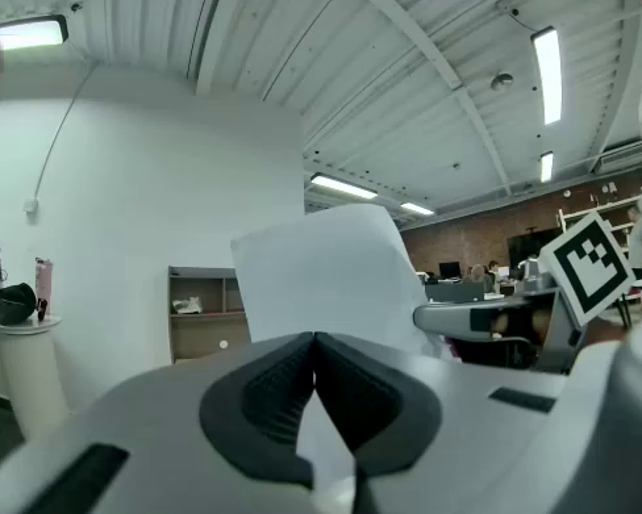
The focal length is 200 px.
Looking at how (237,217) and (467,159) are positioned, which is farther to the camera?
(467,159)

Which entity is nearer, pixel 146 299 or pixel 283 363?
pixel 283 363

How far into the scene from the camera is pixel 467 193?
3700mm

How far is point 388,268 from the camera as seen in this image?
0.683ft

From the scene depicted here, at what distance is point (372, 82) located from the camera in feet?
4.524

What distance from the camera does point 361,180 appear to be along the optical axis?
10.623 feet

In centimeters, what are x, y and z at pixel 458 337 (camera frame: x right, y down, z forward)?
(11.9, 7.2, 15.1)

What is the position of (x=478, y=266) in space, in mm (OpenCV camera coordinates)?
(2202, 170, 2399)

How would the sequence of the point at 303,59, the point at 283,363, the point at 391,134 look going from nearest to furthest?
the point at 283,363
the point at 303,59
the point at 391,134

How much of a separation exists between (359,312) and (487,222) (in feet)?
17.631

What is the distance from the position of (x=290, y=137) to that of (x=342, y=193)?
2104 millimetres

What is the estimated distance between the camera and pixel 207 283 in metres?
1.174

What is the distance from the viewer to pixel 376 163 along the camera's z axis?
2.760 metres

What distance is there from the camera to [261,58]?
1.095 m

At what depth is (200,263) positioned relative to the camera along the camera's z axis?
1.165m

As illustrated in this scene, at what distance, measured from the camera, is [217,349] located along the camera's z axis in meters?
1.164

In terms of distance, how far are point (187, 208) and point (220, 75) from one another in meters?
1.235

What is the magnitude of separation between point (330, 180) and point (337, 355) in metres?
2.512

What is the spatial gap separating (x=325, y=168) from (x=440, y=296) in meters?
2.453

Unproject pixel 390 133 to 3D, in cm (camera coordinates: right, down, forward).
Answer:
(85.8, -149.1, 208.3)

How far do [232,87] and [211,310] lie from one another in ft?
6.220

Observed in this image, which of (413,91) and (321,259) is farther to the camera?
(413,91)

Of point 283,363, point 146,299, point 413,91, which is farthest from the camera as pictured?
point 413,91
